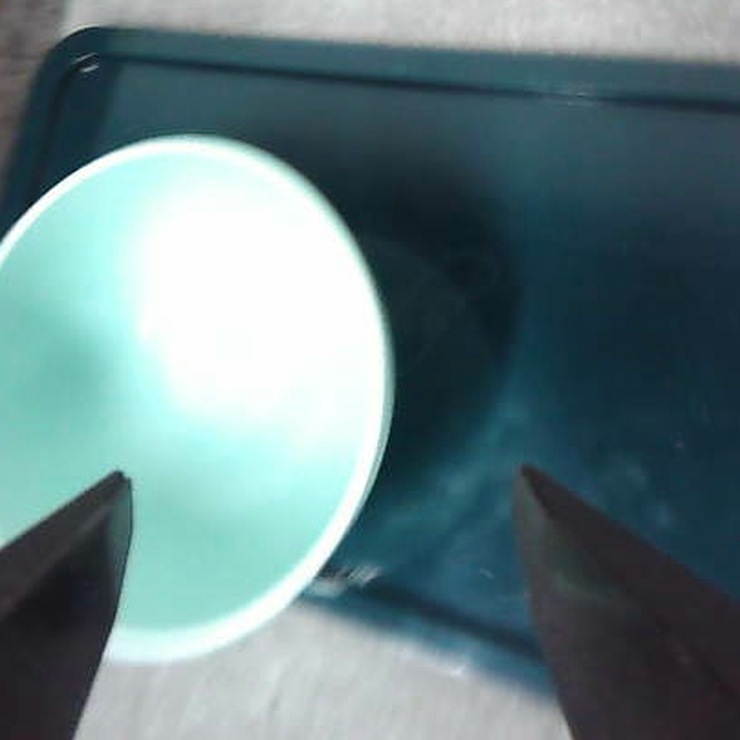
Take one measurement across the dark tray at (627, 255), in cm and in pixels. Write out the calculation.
Physical span ~ 16.1 cm
Edges: (418, 635), (454, 53)
Span in the image = sqrt((454 - 418)**2 + (635 - 53)**2) = 583 px
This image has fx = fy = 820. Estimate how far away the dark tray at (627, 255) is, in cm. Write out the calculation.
Distance = focal length * physical span / span in the image = 820 * 16.1 / 583 = 22.6 cm
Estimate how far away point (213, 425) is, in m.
0.25
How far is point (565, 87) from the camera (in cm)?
22.5
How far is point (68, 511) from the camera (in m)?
0.11
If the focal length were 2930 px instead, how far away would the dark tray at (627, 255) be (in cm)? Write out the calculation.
Distance = focal length * physical span / span in the image = 2930 * 16.1 / 583 = 80.9 cm
